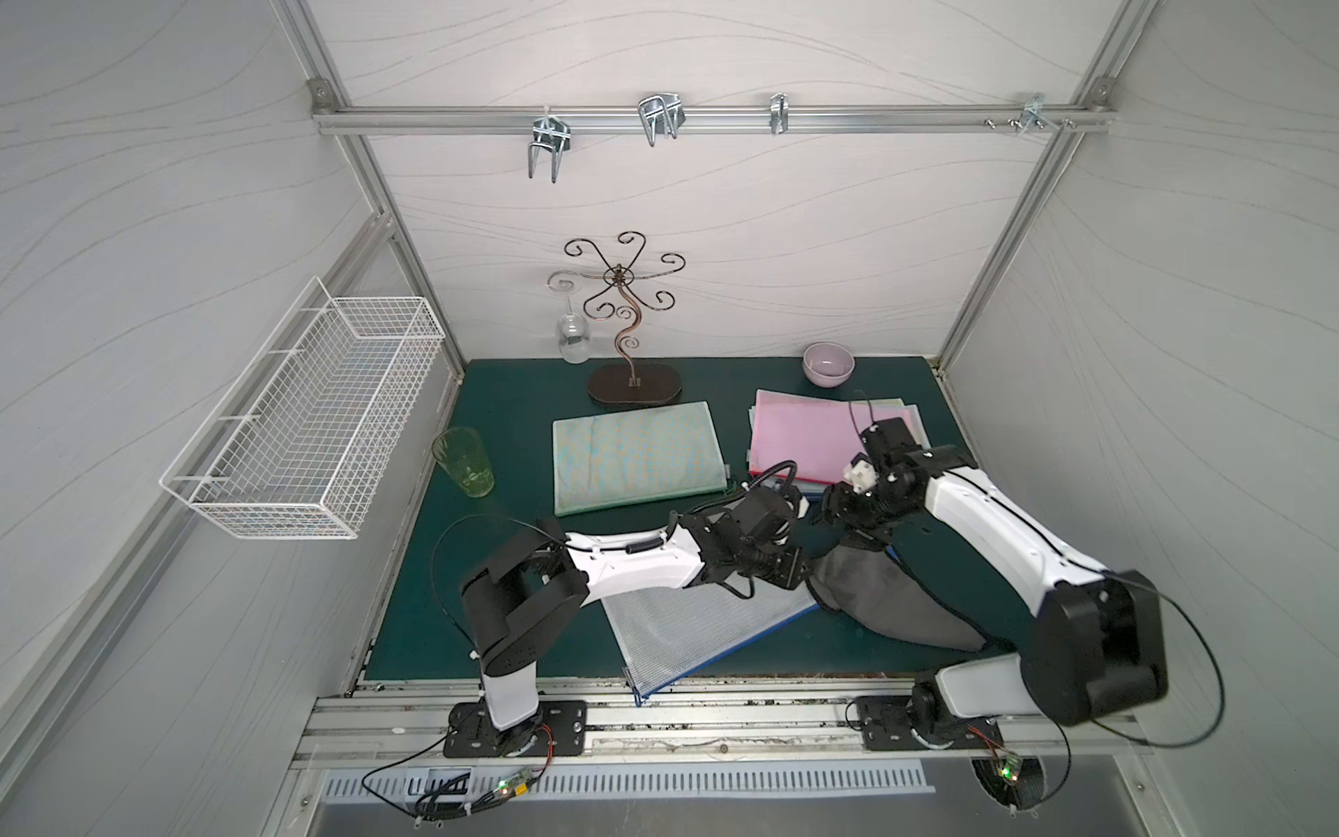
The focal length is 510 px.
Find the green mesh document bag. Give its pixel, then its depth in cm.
(654, 455), 103.5 cm
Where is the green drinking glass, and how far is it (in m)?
(460, 451), 0.963 m
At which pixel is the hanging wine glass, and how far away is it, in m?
(573, 330), 0.980 m
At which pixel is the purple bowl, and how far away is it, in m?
(826, 364), 1.197 m
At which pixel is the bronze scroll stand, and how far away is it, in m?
(628, 383), 1.177 m
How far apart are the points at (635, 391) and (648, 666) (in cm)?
58.2
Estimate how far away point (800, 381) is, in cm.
120.5
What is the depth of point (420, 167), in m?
0.901
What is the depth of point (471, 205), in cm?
95.9
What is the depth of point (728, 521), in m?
0.675
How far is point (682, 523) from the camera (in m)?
0.636
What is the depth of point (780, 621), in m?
0.847
